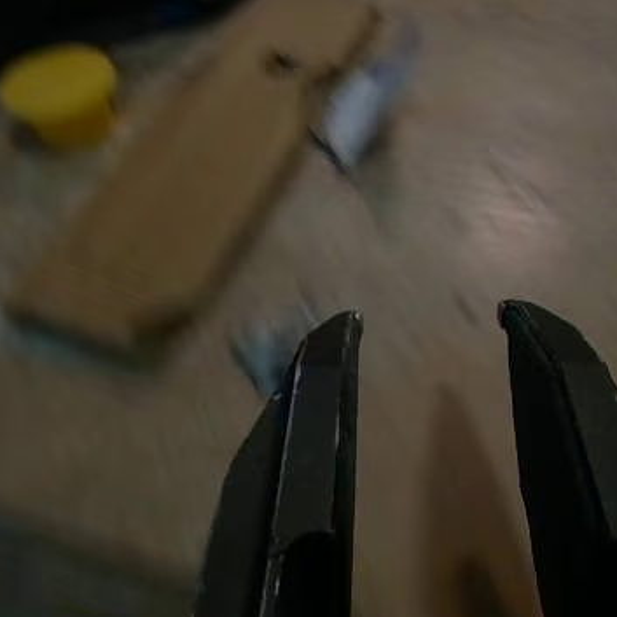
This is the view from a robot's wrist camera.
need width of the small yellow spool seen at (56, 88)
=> about 0.030m
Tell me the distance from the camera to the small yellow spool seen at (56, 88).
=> about 0.204m
